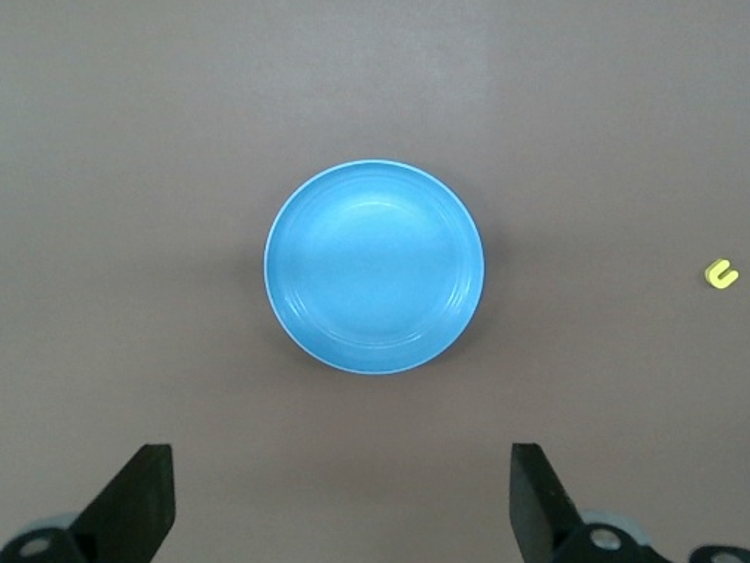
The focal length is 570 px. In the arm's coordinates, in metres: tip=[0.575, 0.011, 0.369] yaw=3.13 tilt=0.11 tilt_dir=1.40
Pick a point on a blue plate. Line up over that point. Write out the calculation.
Blue plate: pixel (375, 266)
Where the gripper would land: (375, 228)
Offset right in the image ≈ -0.001 m
Offset up in the image ≈ -0.035 m
Image right, in the arm's axes = (cos(yaw), sin(yaw)) = (cos(3.13), sin(3.13)) = (-1.000, 0.012)
Image up, in the arm's axes = (-sin(yaw), cos(yaw)) = (-0.012, -1.000)
Move = offset right × image right + offset up × image up = -0.001 × (-1.000, 0.012) + (-0.035) × (-0.012, -1.000) = (0.001, 0.035) m
Target = tip + move = (0.575, 0.011) + (0.001, 0.035) = (0.576, 0.046) m
Distance to move = √(0.001² + 0.035²) = 0.035 m
Lined up to begin with (within 0.02 m)? 0.035 ≥ 0.02, so no
